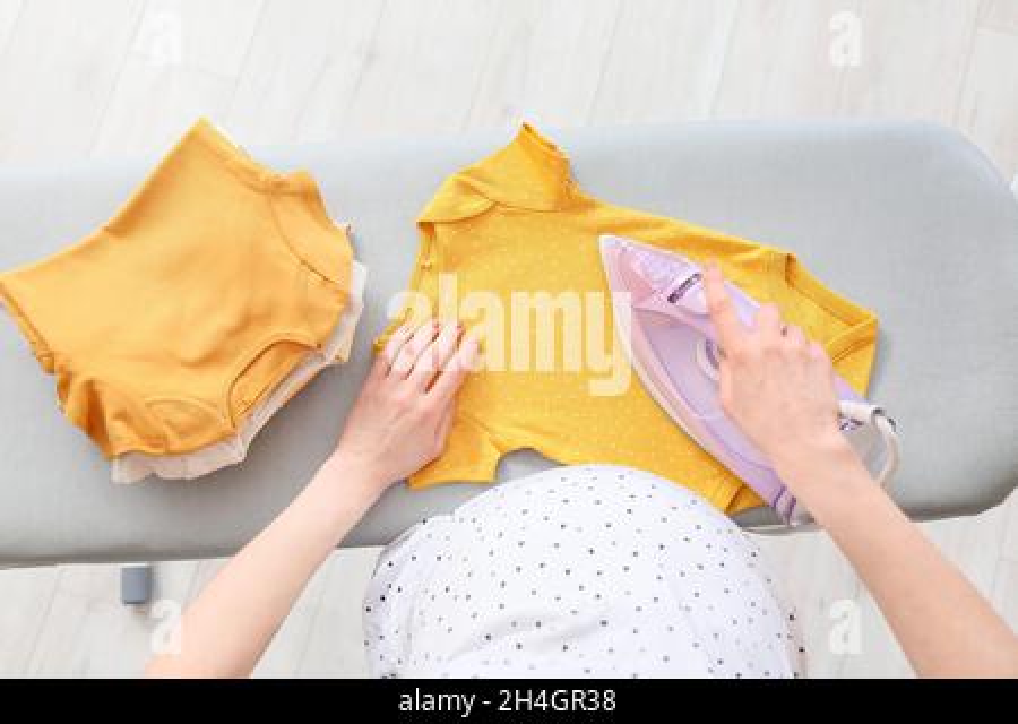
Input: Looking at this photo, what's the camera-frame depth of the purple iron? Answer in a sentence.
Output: In camera coordinates, the purple iron has a depth of 110.5 cm.
